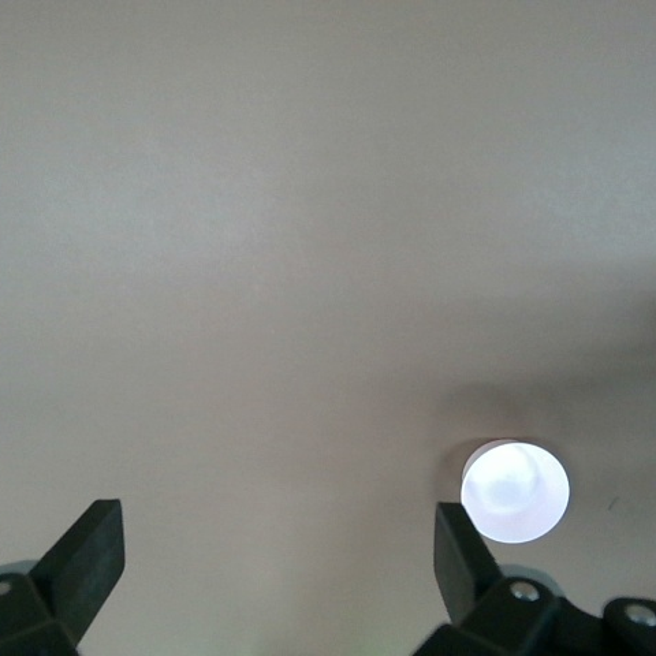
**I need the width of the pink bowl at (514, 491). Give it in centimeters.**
12.4 centimeters

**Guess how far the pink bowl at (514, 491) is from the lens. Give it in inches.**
24.5 inches

